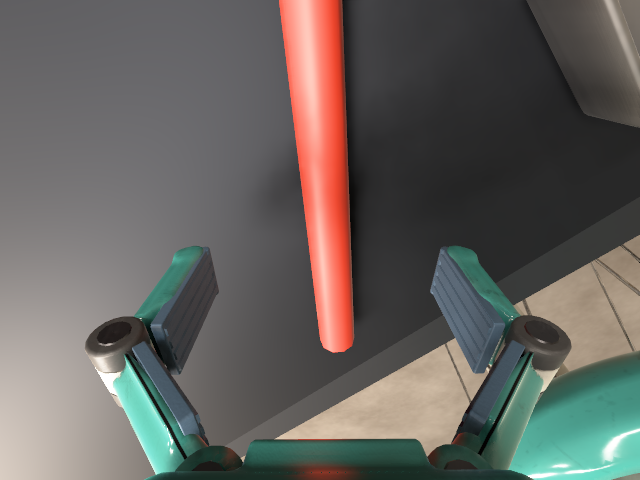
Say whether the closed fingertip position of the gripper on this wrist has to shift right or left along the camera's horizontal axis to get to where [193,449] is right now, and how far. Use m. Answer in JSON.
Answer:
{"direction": "left", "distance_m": 0.031}

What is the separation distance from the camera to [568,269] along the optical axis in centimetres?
21.9

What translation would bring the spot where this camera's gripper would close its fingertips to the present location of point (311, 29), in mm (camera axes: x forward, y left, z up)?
(-14, 6, 96)

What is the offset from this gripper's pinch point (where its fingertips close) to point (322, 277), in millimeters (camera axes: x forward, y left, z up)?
(54, 1, -11)

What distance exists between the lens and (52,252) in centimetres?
20.7

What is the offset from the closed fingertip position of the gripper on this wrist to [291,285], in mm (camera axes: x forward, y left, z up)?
(88, 23, -21)

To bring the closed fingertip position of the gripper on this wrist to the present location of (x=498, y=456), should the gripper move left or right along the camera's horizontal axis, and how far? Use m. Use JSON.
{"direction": "right", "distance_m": 0.037}

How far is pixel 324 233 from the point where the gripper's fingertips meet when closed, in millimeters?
39

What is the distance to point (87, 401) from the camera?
0.298 meters

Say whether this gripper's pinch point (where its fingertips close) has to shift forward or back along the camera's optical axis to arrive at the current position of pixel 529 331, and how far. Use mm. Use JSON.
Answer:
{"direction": "back", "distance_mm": 48}

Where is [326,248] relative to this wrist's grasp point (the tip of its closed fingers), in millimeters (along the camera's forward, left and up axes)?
(41, -1, 8)

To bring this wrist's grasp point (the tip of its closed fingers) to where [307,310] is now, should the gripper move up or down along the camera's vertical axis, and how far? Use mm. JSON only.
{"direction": "down", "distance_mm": 42}

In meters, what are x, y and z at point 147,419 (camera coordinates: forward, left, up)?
(0.074, 0.042, -0.043)

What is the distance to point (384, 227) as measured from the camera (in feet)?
0.654

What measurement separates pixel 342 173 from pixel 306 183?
1.9 centimetres

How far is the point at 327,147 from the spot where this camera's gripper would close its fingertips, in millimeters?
58

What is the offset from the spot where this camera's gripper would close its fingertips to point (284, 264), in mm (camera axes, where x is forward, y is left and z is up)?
(78, 27, -5)

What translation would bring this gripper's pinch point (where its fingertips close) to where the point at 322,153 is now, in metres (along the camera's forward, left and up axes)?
(0.012, 0.001, 0.054)

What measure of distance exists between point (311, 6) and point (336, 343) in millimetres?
193

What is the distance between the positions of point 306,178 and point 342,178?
1.9 centimetres
